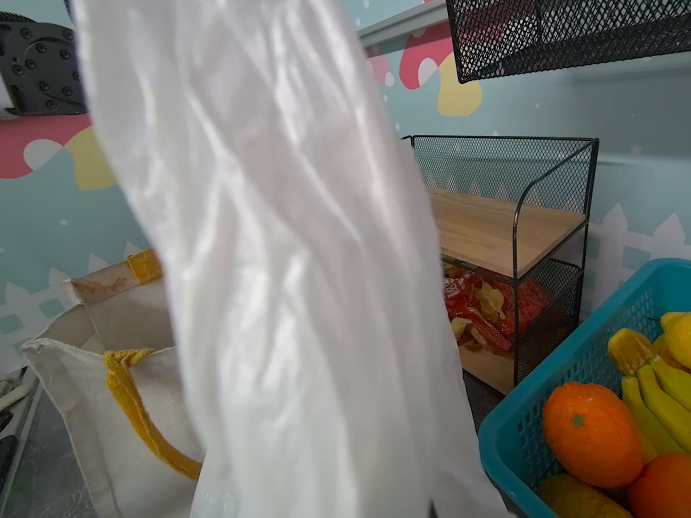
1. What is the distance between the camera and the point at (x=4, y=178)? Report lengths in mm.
about 637 mm
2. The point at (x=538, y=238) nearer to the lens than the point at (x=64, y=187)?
yes
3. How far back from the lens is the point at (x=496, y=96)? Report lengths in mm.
about 503 mm
